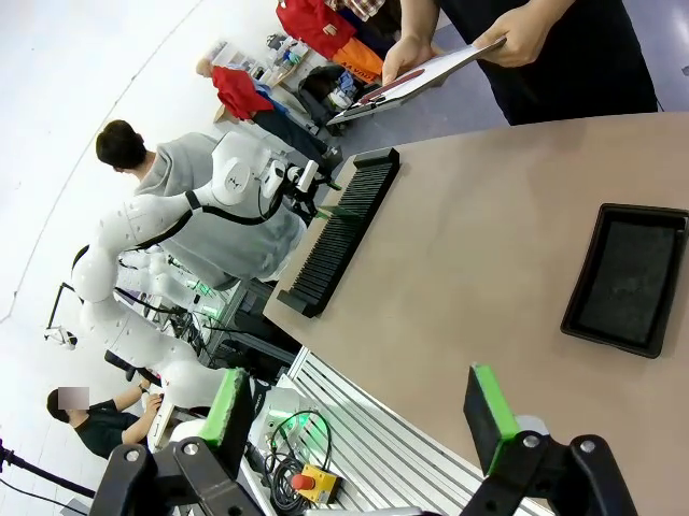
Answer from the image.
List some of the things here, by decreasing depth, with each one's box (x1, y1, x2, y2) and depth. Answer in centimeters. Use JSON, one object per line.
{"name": "black slotted rack", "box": [277, 148, 399, 318], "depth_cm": 98.7}
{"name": "yellow emergency stop box", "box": [297, 464, 341, 504], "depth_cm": 76.9}
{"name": "black plastic tray", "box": [561, 204, 689, 358], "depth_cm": 39.2}

